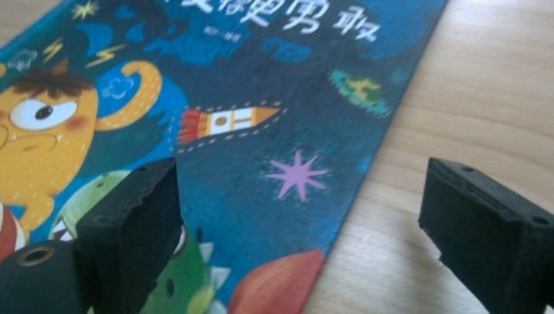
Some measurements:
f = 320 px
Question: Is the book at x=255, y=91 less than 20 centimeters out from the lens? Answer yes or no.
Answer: Yes

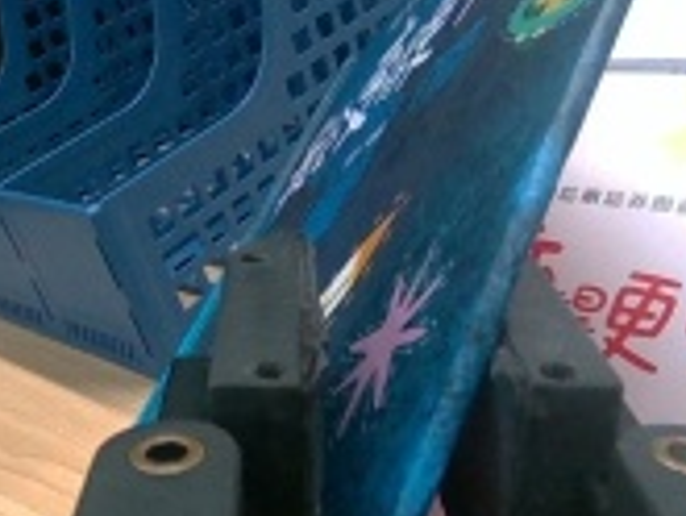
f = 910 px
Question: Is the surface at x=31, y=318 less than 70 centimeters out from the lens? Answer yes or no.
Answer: Yes

